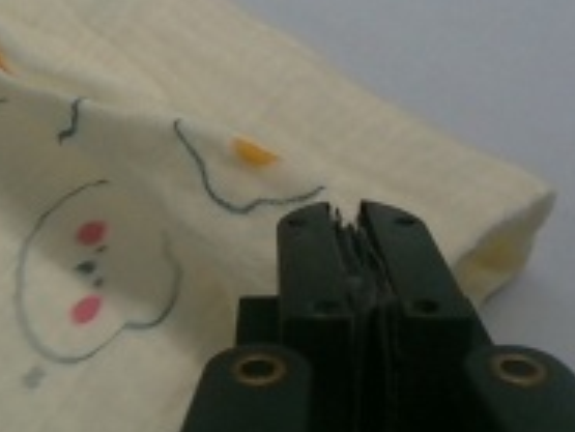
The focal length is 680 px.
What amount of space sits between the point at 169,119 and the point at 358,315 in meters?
0.09

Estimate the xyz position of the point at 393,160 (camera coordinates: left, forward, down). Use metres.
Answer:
(-0.027, 0.173, -0.014)

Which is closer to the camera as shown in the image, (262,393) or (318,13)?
(262,393)

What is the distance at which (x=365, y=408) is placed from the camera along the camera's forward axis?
88 mm

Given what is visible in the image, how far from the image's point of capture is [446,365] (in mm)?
77

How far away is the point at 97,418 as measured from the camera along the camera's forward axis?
0.451ft

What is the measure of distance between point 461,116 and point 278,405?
0.14 m

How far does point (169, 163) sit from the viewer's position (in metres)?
0.15

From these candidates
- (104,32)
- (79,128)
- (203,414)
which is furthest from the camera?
(104,32)

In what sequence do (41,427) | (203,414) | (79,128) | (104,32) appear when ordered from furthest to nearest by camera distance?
1. (104,32)
2. (79,128)
3. (41,427)
4. (203,414)

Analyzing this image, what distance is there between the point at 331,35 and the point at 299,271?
150 mm

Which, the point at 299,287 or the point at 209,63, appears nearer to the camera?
the point at 299,287

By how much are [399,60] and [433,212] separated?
0.07 meters

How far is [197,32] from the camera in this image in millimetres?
204

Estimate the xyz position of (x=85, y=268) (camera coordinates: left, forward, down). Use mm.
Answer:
(51, 171, 13)

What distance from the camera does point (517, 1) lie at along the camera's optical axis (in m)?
0.22

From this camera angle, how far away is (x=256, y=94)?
18.8 centimetres

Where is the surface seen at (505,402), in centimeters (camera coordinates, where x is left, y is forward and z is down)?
(-2.2, 6.7, 1.9)

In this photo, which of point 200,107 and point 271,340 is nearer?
point 271,340

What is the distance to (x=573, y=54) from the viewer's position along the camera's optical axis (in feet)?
0.68

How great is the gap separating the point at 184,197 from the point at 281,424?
91 mm

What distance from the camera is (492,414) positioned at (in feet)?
0.22
